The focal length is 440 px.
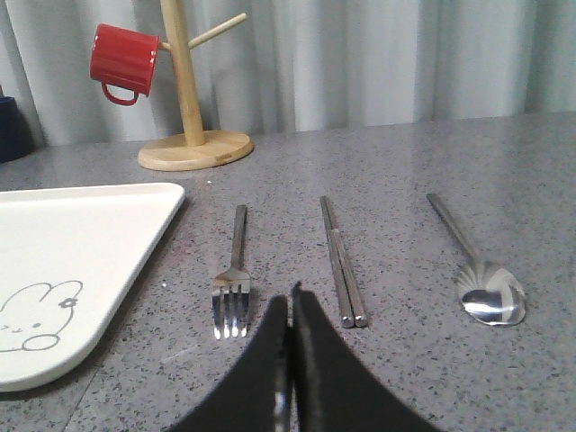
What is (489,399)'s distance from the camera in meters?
0.20

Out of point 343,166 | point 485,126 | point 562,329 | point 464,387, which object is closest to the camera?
point 464,387

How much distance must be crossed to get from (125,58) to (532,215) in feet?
1.45

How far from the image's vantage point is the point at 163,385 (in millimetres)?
224

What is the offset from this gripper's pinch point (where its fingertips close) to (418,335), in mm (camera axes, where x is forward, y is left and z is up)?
(126, -69, -39)

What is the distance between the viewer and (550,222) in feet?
1.14

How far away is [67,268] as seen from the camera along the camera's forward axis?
0.34 metres

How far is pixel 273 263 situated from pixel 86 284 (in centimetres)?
13.1

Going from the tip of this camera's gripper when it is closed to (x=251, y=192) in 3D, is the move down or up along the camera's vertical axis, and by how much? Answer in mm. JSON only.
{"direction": "up", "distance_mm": 46}

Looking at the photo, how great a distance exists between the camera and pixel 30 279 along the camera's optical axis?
12.78 inches

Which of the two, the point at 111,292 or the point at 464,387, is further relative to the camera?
the point at 111,292

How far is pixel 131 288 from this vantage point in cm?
30.6

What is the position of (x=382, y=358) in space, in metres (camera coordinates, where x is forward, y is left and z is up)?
(0.229, -0.050, -0.079)

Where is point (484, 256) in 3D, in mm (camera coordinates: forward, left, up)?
(312, -140, -35)

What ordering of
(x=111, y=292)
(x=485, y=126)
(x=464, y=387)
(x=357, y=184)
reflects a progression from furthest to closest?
(x=485, y=126) → (x=357, y=184) → (x=111, y=292) → (x=464, y=387)

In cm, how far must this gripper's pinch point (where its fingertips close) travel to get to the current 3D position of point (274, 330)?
2.5

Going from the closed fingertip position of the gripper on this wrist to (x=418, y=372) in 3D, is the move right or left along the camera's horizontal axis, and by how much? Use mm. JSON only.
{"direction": "right", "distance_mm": 62}

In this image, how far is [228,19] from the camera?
606 millimetres

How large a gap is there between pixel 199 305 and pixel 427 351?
0.14 metres

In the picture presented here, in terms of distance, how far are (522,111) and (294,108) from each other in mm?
330

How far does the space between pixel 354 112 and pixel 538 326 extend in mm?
464

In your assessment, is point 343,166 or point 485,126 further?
point 485,126

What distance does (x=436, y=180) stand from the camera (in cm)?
44.6

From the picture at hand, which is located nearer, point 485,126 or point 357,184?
point 357,184

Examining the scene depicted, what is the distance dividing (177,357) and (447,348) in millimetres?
143

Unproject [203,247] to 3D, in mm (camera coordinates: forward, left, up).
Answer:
(353, 65, -33)

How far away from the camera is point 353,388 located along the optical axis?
0.07 metres
